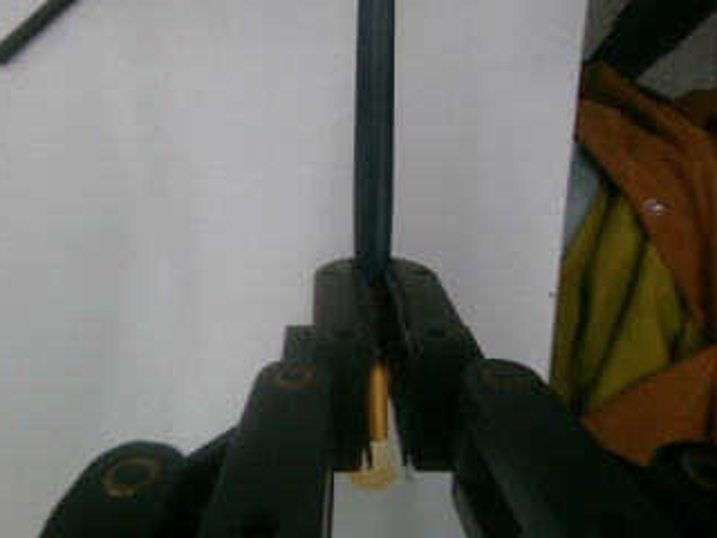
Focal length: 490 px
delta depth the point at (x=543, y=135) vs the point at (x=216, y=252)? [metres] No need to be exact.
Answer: Approx. 0.04 meters.
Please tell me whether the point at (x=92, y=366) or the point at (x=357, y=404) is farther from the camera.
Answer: The point at (x=92, y=366).
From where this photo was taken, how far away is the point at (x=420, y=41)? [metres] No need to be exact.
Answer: Approx. 0.22 meters.
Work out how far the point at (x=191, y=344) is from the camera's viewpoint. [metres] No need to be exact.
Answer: Approx. 0.18 meters.
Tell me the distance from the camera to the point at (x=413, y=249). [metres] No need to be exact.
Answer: Approx. 0.21 meters.
